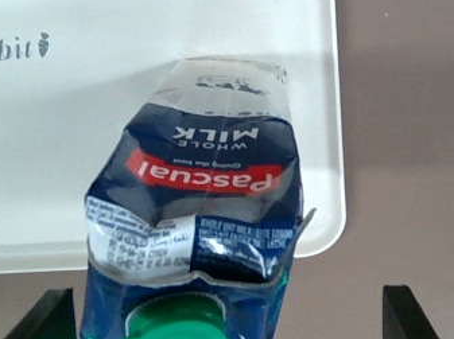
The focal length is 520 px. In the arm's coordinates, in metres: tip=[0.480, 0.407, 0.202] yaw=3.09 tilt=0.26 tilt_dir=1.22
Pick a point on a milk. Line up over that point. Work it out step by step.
Milk: pixel (194, 213)
Where the gripper would land: (228, 295)
Offset right in the image ~ -0.011 m
Offset up in the image ~ 0.022 m
Image right, in the arm's axes = (cos(yaw), sin(yaw)) = (cos(3.09), sin(3.09)) = (-0.999, 0.052)
Image up, in the arm's axes = (-sin(yaw), cos(yaw)) = (-0.052, -0.999)
Move = offset right * image right + offset up * image up = -0.011 * (-0.999, 0.052) + 0.022 * (-0.052, -0.999) = (0.010, -0.023) m
Goal = tip + move = (0.480, 0.407) + (0.010, -0.023) = (0.490, 0.384) m
Distance to move = sqrt(0.010**2 + (-0.023)**2) = 0.025 m
Lined up to begin with (within 0.02 m)? 0.025 >= 0.02, so no
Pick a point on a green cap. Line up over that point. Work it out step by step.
Green cap: pixel (177, 338)
Where the gripper would land: (228, 295)
Offset right in the image ~ -0.015 m
Offset up in the image ~ -0.007 m
Image right, in the arm's axes = (cos(yaw), sin(yaw)) = (cos(3.09), sin(3.09)) = (-0.999, 0.052)
Image up, in the arm's axes = (-sin(yaw), cos(yaw)) = (-0.052, -0.999)
Move = offset right * image right + offset up * image up = -0.015 * (-0.999, 0.052) + (-0.007) * (-0.052, -0.999) = (0.015, 0.006) m
Goal = tip + move = (0.480, 0.407) + (0.015, 0.006) = (0.495, 0.413) m
Distance to move = sqrt(0.015**2 + 0.006**2) = 0.016 m
Lined up to begin with (within 0.02 m)? 0.016 < 0.02, so yes
